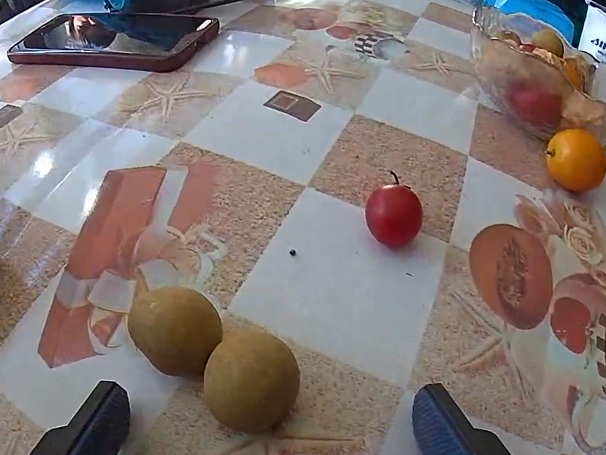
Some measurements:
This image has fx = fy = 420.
Planning a pinch grasp on the red fruit at column 395, row 212: how wide is it? A rough figure will do.
Somewhere near 2 centimetres.
I want to know how far the red fruit at column 395, row 212 is from the camera. A rough figure will do.
That's 14 centimetres.
Any idea how far the red fruit at column 395, row 212 is from the small orange at column 576, row 160? A rough figure will do.
Just about 12 centimetres.
How far is the small orange at column 576, row 160 from me, looking through this camera? A rough figure will do.
It's 16 centimetres away.
